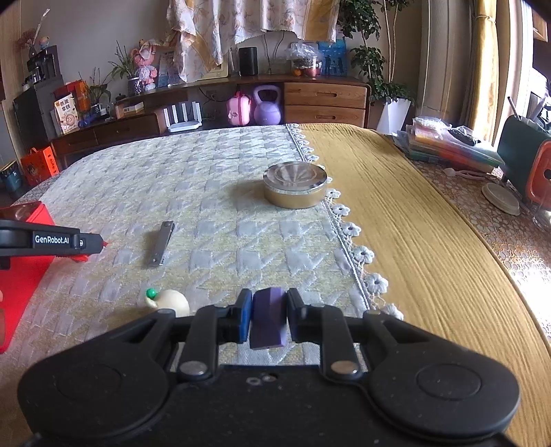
If you stretched a string from pixel (200, 213) straight to pixel (297, 352), how long would it be (millimetres)? Return JSON.
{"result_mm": 189}
I want to know how far pixel (328, 295) is from the camera. Use millimetres. Return JSON.
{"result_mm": 193}
How far off is pixel (297, 352) from whoever took this picture (millimetres)? Return JSON.
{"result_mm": 158}
Along the viewing direction, how far away is pixel (94, 188) (millimetres)? Return JSON.
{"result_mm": 356}
how far away is pixel (177, 86) from the camera in this shot
Use millimetres. Return JSON.
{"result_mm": 1435}
Is pixel (269, 191) less than 700 millimeters from the camera? Return JSON.
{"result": true}
What's the distance from my viewpoint to pixel (146, 236) (millimetres)? Return JSON.
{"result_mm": 255}
Now find how far pixel (146, 236) is from pixel (94, 188). Use millimetres. Return JSON.
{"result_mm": 209}
